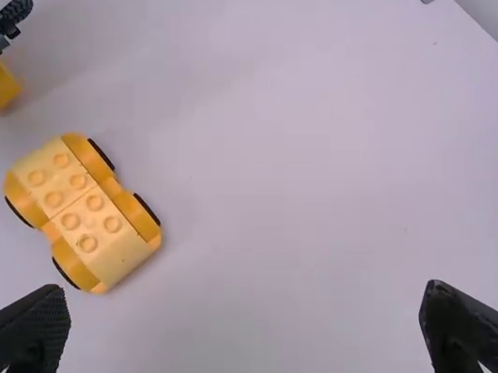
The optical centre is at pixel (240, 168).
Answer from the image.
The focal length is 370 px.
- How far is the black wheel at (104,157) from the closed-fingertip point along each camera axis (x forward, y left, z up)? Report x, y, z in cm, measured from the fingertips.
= 14.9, 9.1, 4.2
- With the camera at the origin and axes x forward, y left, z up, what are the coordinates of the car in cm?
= 20.5, 9.9, -1.2
